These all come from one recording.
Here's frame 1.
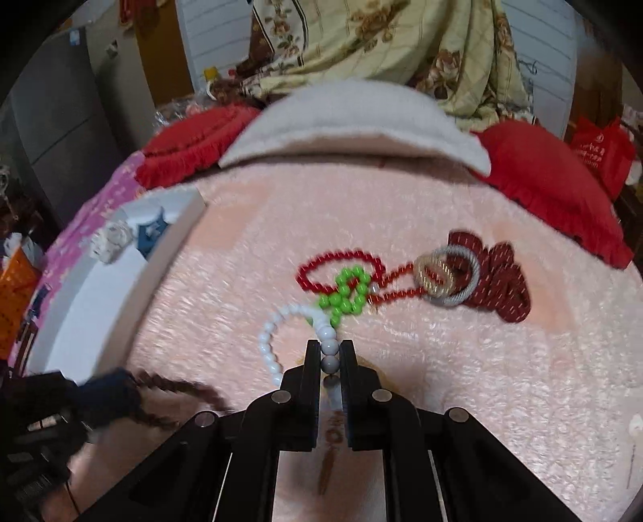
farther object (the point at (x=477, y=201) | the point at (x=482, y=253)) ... point at (x=477, y=201)
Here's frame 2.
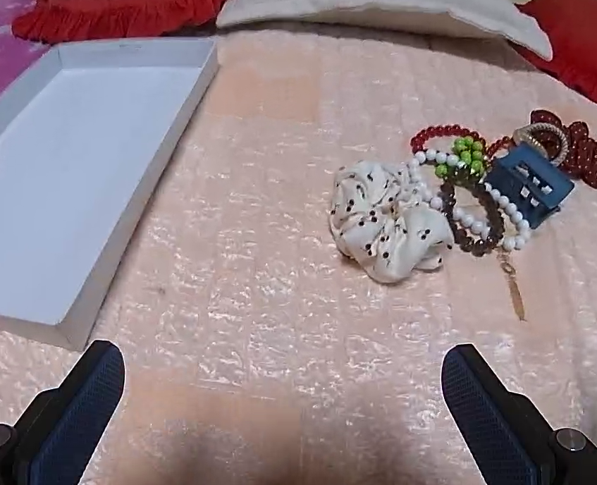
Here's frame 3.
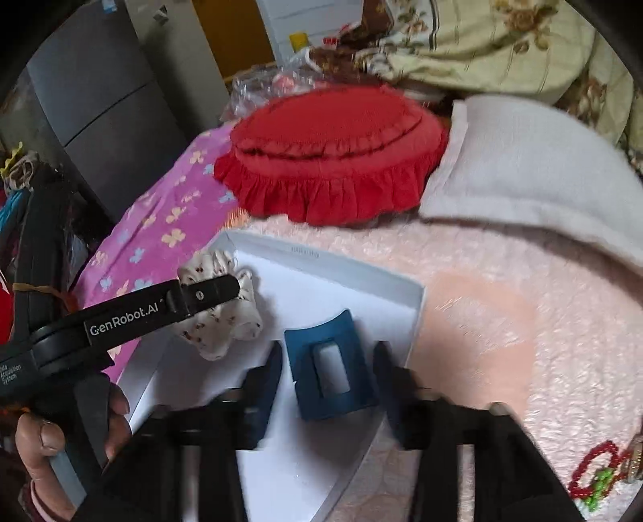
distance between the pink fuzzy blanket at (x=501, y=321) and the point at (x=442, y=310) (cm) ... 5.5
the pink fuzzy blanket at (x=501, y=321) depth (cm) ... 16.1
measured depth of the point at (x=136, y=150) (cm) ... 76.8
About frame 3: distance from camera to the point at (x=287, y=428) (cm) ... 15.2
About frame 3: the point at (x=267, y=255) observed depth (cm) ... 23.8
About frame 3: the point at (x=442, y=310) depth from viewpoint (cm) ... 17.9
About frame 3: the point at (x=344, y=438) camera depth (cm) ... 14.3
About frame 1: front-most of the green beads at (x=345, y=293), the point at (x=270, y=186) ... green beads at (x=345, y=293)
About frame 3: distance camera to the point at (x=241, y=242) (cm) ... 24.7
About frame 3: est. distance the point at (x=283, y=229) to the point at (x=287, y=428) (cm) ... 20.0
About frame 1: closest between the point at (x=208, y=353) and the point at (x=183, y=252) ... point at (x=208, y=353)
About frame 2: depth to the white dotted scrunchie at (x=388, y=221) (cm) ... 25.8
